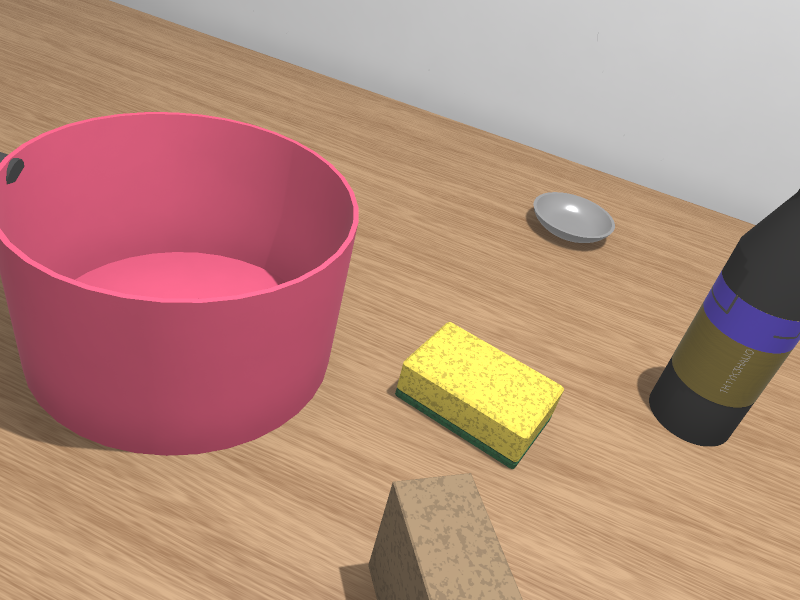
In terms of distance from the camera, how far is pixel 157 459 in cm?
39.8

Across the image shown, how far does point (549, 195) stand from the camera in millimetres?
700

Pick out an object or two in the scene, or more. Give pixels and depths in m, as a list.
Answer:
- bowl (573, 217): 0.702 m
- pot (176, 242): 0.535 m

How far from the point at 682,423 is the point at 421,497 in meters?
0.24

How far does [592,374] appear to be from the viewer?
0.53m

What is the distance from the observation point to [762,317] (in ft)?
1.39

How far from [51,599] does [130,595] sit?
3.4cm

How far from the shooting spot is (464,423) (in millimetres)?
445

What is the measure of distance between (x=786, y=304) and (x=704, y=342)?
57mm

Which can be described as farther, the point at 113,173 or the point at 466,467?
the point at 113,173

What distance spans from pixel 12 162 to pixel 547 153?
579mm

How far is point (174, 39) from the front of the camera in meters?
0.87

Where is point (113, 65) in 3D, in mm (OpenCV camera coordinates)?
(-315, -258, 782)

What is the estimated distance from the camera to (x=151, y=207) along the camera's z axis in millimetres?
510

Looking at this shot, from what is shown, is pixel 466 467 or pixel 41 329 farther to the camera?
pixel 466 467

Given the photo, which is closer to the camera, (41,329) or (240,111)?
(41,329)

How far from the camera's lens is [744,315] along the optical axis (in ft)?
1.41

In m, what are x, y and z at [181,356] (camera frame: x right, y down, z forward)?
(-0.109, 0.028, 0.353)
